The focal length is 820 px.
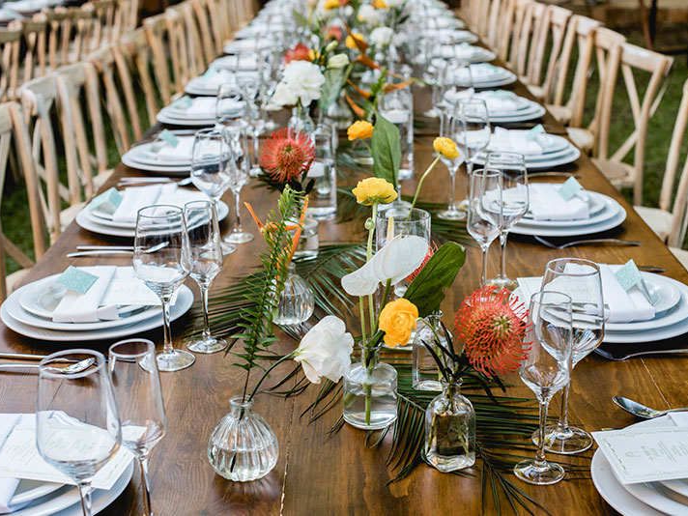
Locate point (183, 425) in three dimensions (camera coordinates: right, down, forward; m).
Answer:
(-0.22, 0.23, 1.12)

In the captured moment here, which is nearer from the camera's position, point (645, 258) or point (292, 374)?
point (292, 374)

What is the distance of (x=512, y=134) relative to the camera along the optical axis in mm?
2445

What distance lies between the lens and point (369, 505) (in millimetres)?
954

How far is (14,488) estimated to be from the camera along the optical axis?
94cm

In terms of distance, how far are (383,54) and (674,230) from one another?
4.80 feet

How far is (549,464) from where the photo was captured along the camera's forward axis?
3.33 ft

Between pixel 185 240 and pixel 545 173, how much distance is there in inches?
48.2

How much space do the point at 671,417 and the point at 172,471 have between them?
0.64 metres

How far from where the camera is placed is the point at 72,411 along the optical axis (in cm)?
80

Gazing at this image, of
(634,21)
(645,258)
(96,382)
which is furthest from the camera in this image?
(634,21)

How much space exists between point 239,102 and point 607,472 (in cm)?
150

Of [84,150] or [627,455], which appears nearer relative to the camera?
[627,455]

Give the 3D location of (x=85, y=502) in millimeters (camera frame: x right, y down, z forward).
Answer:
(-274, 259, 867)

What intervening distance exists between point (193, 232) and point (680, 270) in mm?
938

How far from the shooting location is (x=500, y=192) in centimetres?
140

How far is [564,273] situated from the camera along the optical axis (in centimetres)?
101

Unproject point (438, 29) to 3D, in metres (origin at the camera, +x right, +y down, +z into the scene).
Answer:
(0.49, -1.19, 4.26)

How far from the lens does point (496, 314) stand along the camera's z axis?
91 cm

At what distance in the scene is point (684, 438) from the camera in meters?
1.00

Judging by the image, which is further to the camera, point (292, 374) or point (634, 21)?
point (634, 21)

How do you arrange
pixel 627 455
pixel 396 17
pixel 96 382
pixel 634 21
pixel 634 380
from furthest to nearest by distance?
pixel 634 21, pixel 396 17, pixel 634 380, pixel 627 455, pixel 96 382

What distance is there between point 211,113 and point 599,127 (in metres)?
1.70
